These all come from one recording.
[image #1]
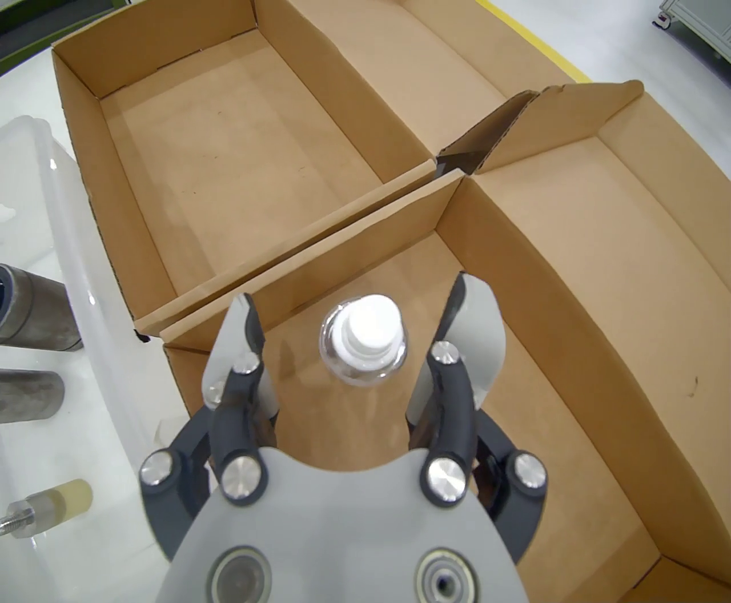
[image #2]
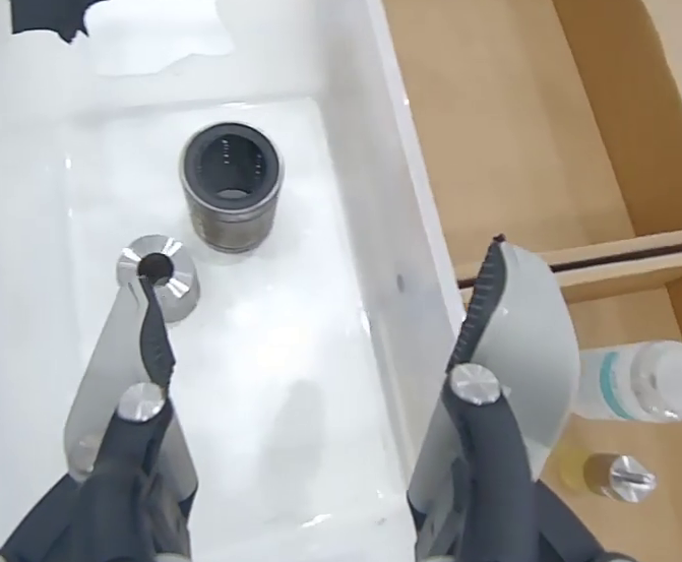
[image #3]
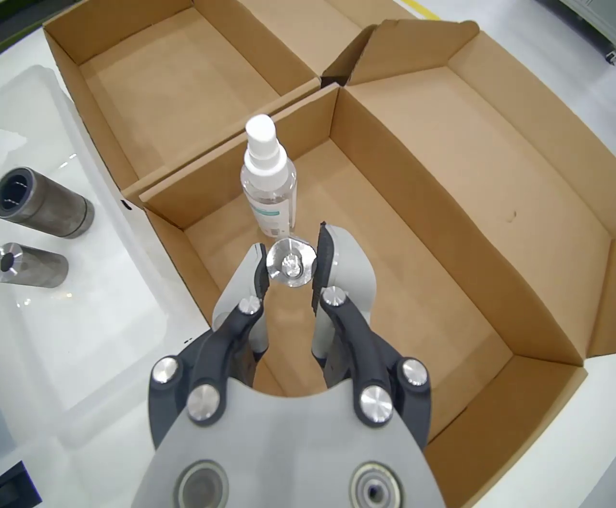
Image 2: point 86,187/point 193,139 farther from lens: point 86,187
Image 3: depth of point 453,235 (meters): 0.208
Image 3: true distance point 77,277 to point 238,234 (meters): 0.180
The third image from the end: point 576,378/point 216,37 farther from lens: point 216,37
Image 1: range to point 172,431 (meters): 0.123
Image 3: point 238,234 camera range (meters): 0.247
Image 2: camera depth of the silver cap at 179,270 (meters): 0.242
